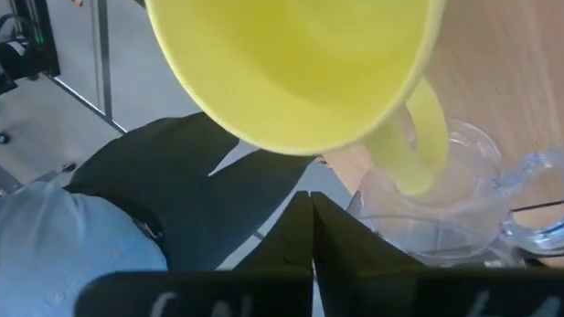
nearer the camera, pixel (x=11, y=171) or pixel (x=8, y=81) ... pixel (x=8, y=81)
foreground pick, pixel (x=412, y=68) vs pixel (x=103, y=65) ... pixel (x=412, y=68)
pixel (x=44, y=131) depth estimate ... 2627 mm
